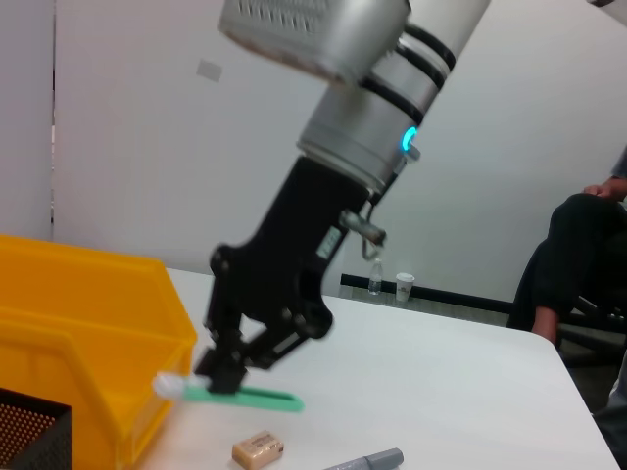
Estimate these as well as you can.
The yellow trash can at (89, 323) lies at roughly 48.2 cm from the camera.
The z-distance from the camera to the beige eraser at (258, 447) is 43.8 cm.
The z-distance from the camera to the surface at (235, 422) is 48.6 cm.
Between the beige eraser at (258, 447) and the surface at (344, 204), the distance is 20.2 cm.
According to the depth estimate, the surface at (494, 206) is 275.9 cm from the camera.
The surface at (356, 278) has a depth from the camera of 304.0 cm.
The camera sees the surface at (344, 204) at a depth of 35.2 cm.
